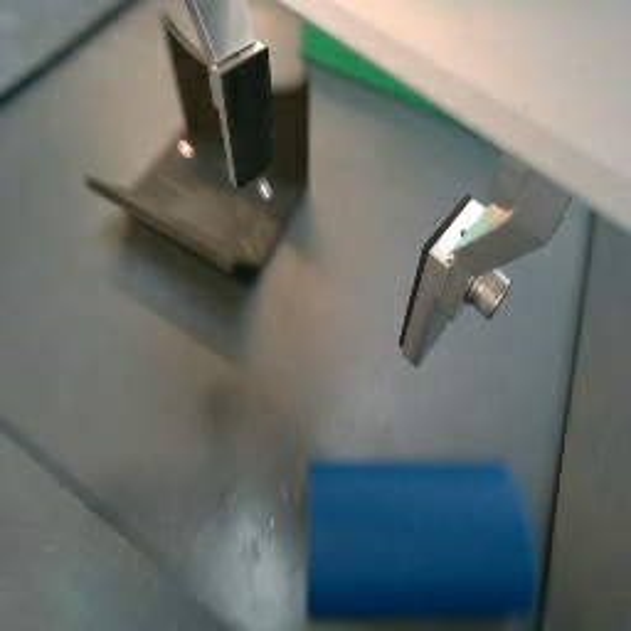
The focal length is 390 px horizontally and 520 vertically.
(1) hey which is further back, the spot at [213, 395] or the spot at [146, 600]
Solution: spot at [213, 395]
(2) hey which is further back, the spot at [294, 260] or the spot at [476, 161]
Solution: spot at [476, 161]
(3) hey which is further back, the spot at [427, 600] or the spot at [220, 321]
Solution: spot at [220, 321]
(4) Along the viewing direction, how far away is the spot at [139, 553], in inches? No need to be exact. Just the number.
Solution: 7
